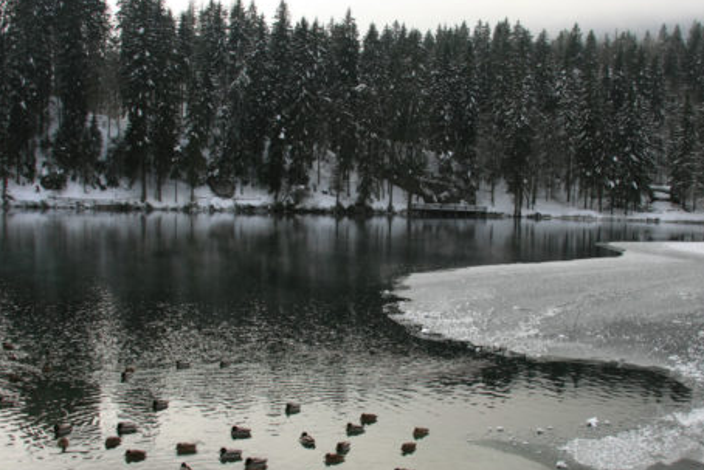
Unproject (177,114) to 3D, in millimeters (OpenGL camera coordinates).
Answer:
(-20596, 14309, -78856)

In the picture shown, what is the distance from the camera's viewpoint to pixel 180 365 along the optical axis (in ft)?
56.4

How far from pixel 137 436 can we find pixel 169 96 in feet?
227

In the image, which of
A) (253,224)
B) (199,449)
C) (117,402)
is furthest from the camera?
(253,224)

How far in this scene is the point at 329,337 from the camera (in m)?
20.8

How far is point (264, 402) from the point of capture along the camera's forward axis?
48.1 ft

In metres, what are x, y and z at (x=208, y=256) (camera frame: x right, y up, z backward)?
(-8.61, -1.33, -39.84)

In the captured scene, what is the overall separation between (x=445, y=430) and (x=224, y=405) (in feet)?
16.0

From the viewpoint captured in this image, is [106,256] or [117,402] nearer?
[117,402]

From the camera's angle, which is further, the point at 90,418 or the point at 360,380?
the point at 360,380

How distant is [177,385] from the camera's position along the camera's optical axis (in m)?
15.8

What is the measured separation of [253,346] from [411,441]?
8042 mm

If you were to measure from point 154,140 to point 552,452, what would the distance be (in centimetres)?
7107

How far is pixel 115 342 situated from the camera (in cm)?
1971

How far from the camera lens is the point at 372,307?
83.7 feet

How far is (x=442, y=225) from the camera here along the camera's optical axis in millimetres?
72739

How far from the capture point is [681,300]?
24.5 m

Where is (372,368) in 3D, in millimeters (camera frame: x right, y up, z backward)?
(572, -3589, -17438)

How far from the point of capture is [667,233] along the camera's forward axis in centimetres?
6947

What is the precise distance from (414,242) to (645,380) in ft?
115

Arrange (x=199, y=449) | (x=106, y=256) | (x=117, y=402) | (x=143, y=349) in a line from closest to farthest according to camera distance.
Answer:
(x=199, y=449) → (x=117, y=402) → (x=143, y=349) → (x=106, y=256)

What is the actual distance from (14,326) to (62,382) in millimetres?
6605

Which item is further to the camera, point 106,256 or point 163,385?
point 106,256
